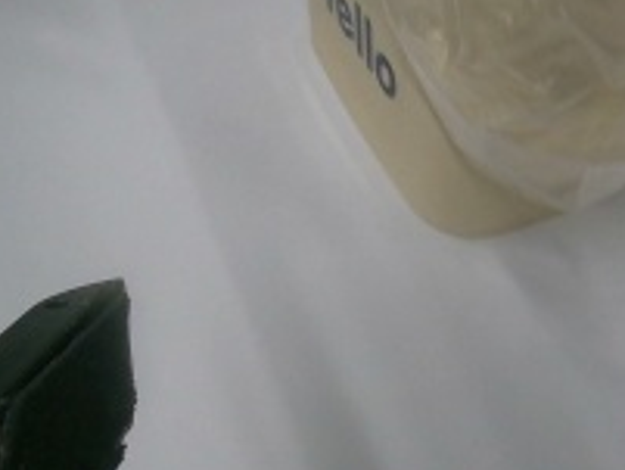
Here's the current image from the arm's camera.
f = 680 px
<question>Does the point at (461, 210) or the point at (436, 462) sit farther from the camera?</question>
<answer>The point at (461, 210) sits farther back.</answer>
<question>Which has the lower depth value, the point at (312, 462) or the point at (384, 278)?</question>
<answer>The point at (312, 462) is in front.</answer>
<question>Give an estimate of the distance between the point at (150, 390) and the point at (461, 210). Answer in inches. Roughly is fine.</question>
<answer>Around 5 inches.</answer>
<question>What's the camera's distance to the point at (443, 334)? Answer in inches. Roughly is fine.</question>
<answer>I'd estimate 9 inches.</answer>
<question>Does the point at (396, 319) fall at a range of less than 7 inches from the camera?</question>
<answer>No</answer>
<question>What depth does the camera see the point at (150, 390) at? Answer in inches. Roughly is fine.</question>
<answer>Close to 9 inches.</answer>
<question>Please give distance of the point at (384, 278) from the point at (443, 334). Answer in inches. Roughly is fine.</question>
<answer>They're about 1 inch apart.</answer>
